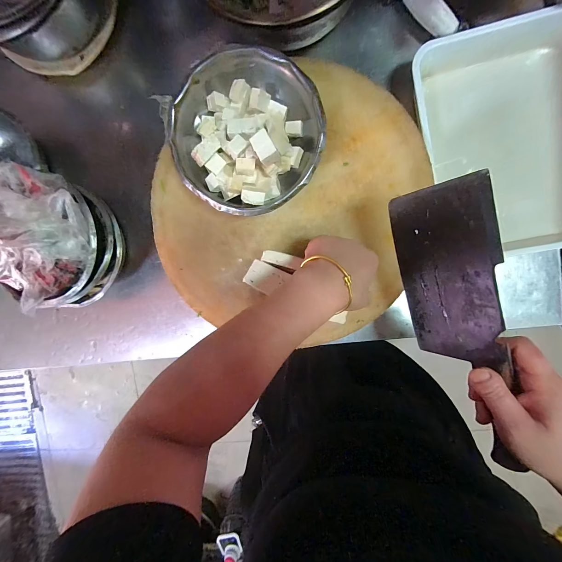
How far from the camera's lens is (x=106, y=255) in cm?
41.0

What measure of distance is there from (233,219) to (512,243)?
1.419ft

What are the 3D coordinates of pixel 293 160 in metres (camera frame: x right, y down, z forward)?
(0.018, -0.170, 0.372)

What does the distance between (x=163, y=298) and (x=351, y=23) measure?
0.542 m

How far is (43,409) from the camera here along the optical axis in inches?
55.14

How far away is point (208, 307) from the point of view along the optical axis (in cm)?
40.9

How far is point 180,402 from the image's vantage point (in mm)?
225

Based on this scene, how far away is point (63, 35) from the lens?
1.372ft

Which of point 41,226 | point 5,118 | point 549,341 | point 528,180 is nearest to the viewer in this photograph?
point 41,226

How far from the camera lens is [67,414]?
1.423 m

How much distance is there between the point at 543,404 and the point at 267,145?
376mm

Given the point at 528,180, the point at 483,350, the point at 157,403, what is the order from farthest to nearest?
1. the point at 528,180
2. the point at 483,350
3. the point at 157,403

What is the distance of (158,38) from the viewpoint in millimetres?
470

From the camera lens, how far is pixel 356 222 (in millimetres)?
384

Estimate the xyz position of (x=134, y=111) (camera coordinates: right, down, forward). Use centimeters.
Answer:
(-29.0, -33.7, 52.3)

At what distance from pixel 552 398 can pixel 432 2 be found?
0.510 meters

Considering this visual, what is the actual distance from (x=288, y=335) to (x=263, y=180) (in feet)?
0.767

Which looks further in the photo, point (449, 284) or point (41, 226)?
point (41, 226)

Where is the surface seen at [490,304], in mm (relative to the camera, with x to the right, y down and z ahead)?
(196, 22, 247)

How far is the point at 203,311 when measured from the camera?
1.343ft

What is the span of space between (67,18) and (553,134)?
749 mm

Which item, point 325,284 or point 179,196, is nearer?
point 325,284

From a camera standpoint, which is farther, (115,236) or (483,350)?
(115,236)
